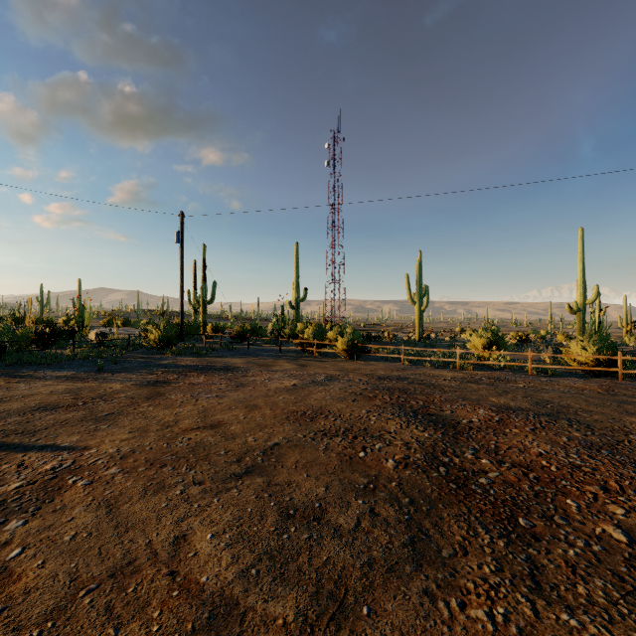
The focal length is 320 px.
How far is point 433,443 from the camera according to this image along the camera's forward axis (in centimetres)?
462

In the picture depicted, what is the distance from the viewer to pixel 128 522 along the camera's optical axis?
2891mm

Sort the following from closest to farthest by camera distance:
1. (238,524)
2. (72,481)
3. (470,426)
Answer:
1. (238,524)
2. (72,481)
3. (470,426)

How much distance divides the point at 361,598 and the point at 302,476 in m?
1.67

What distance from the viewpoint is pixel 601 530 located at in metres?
2.78

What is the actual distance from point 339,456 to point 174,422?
321 cm

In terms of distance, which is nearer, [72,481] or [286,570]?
[286,570]

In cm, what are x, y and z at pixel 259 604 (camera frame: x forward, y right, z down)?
(205, -38, 185)

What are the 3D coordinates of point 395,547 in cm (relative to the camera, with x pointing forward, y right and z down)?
(257, 62, 185)

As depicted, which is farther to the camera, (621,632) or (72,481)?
(72,481)

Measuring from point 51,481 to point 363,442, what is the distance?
3.88m

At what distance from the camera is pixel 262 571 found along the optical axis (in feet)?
7.55

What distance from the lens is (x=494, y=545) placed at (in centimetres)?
261

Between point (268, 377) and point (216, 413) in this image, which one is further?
point (268, 377)

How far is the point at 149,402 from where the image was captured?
282 inches

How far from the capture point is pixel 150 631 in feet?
6.18

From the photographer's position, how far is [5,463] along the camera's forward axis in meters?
4.11

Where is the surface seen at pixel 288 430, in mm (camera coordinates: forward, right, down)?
(5246, -484, 1861)

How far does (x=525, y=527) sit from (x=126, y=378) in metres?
10.9

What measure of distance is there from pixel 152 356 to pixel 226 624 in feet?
52.4

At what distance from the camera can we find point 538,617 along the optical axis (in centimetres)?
196

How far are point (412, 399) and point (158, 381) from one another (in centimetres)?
755

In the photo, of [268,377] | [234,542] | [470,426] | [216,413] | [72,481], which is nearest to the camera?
[234,542]
